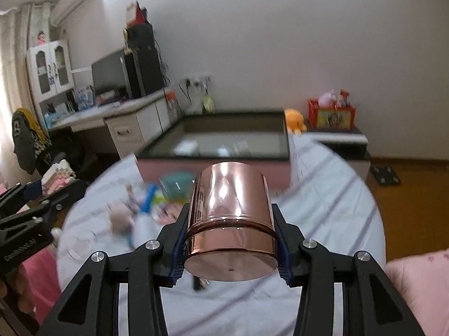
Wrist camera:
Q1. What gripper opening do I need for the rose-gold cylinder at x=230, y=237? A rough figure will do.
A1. 42 mm

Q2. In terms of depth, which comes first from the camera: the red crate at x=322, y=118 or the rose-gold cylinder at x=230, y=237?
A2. The rose-gold cylinder

